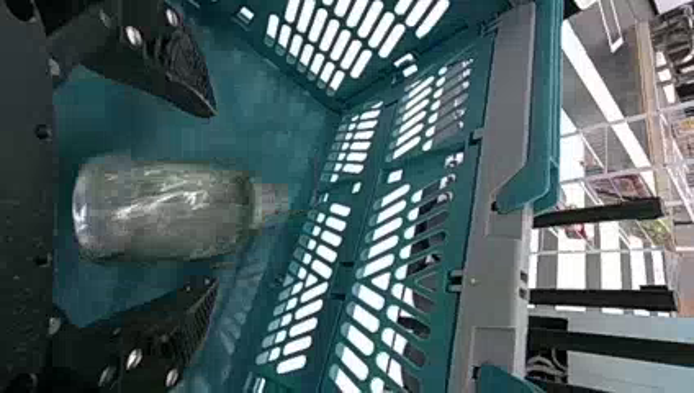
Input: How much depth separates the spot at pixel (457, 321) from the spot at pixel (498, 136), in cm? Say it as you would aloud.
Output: Four centimetres.
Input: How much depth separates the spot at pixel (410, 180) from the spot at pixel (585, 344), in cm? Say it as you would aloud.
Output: Sixty-eight centimetres.
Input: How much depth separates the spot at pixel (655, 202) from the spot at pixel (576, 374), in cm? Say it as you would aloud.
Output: Ninety-eight centimetres.
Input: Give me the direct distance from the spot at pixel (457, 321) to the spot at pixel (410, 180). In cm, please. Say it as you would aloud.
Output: Eleven centimetres.
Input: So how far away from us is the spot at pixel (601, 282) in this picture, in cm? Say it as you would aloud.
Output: Two hundred ninety-six centimetres.
